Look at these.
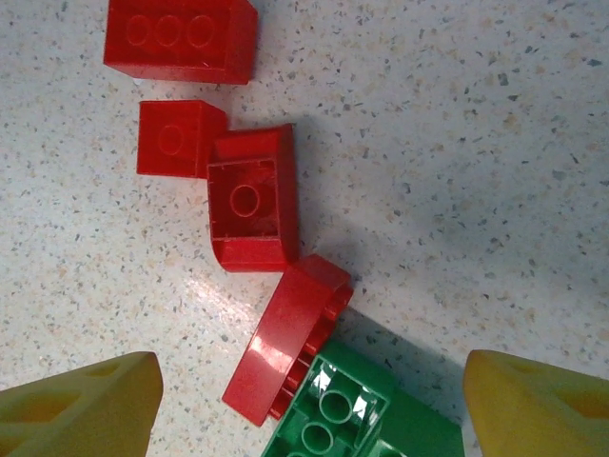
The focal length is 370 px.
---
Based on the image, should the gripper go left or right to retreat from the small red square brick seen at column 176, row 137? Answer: right
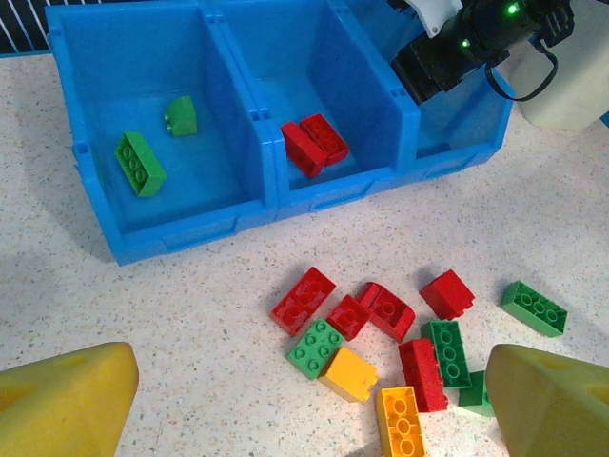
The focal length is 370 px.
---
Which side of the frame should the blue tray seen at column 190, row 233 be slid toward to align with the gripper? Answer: right
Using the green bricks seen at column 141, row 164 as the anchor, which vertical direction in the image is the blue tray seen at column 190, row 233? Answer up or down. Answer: down
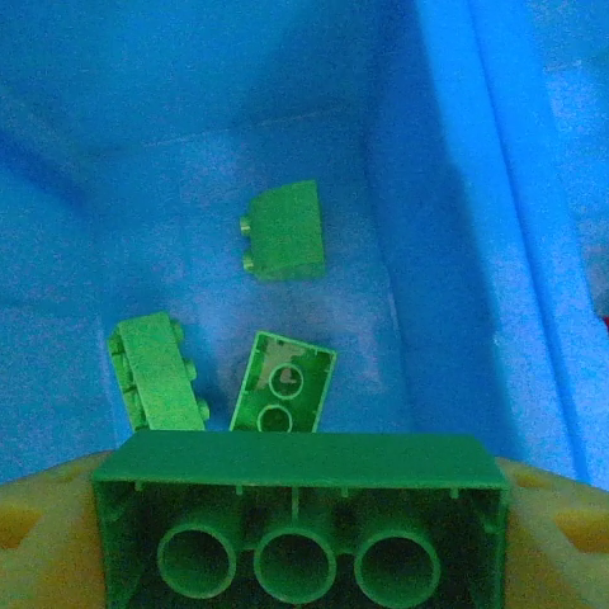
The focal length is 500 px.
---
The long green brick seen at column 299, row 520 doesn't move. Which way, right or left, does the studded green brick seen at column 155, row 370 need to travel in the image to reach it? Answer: right
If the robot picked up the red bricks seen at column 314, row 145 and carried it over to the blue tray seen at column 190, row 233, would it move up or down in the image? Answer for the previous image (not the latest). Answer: down
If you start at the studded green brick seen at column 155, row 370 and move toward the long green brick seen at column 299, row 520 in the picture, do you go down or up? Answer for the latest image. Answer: down
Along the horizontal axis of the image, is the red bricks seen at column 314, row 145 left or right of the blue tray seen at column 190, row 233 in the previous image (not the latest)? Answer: right
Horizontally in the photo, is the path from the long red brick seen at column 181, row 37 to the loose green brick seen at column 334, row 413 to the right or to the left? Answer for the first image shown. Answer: right
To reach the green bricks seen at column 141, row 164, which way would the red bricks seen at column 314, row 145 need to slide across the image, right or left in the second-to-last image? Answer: left
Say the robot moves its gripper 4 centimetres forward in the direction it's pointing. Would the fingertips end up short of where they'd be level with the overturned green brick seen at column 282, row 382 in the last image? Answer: yes
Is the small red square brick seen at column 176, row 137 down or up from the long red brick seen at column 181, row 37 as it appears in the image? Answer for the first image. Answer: down
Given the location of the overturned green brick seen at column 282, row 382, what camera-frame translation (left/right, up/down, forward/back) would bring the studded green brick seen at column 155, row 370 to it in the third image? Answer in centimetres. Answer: right 4.5, down 0.7, forward 1.8
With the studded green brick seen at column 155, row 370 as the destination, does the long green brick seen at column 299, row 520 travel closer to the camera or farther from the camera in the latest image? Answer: farther
